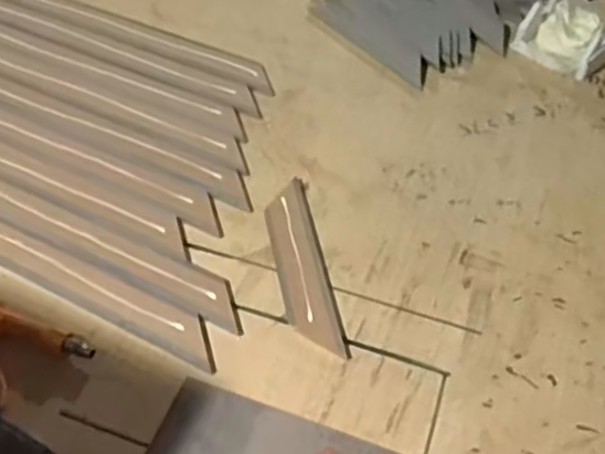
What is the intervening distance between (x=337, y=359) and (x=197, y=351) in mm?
129

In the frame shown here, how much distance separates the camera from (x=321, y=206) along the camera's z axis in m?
0.74

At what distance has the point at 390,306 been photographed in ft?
2.19

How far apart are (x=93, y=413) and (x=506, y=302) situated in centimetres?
39.7

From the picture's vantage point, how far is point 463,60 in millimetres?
893

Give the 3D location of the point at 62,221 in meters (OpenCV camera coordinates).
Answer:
(-0.252, -0.006, 0.717)

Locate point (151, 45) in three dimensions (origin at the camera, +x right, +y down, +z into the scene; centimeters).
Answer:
(-20.2, -24.4, 91.1)

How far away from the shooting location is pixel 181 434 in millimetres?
589

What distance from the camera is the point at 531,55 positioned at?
2.931ft

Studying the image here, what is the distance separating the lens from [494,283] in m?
0.68

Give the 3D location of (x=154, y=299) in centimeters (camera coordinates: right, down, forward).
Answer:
(-14.3, 7.0, 66.1)

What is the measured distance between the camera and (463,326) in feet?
2.14

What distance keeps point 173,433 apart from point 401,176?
37.4 centimetres

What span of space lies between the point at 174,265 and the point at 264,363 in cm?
14.0

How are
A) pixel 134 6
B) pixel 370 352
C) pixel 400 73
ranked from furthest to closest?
pixel 134 6 → pixel 400 73 → pixel 370 352

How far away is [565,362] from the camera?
62.7cm

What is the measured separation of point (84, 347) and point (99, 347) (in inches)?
0.68

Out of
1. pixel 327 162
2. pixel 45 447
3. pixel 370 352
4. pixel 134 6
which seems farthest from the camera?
pixel 134 6

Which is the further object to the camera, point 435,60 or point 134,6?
point 134,6

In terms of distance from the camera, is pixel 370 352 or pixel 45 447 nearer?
pixel 45 447

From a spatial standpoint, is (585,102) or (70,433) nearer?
(70,433)

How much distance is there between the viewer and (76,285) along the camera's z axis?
2.208 feet

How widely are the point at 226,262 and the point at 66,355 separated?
17.6cm
